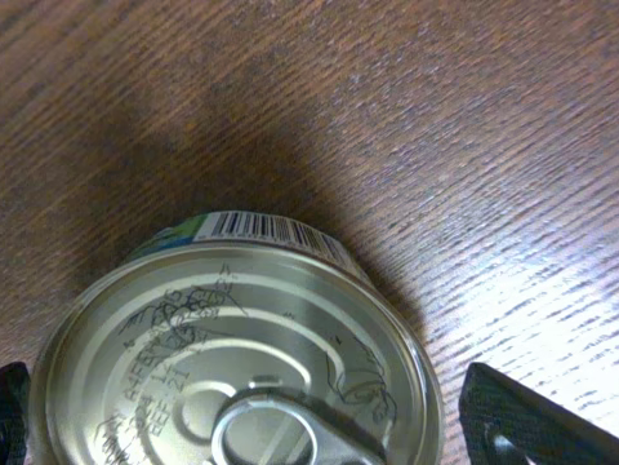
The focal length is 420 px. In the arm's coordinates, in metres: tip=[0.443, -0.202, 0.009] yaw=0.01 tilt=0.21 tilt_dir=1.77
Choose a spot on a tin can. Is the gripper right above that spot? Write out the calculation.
Tin can: pixel (234, 355)
Going straight down, the gripper lands at: (248, 385)
Offset right in the picture: about -0.002 m
Offset up in the picture: about 0.018 m
Picture right, in the arm's axes = (cos(yaw), sin(yaw)) = (cos(0.01), sin(0.01)) = (1.000, 0.010)
Picture up, in the arm's axes = (-sin(yaw), cos(yaw)) = (-0.010, 1.000)
Move = offset right * picture right + offset up * picture up = -0.002 * (1.000, 0.010) + 0.018 * (-0.010, 1.000) = (-0.002, 0.018) m
Target = tip + move = (0.443, -0.202) + (-0.002, 0.018) = (0.441, -0.184) m
Length of the move = sqrt((-0.002)^2 + 0.018^2) = 0.018 m
Lined up (within 0.02 m)? 0.018 < 0.02, so yes
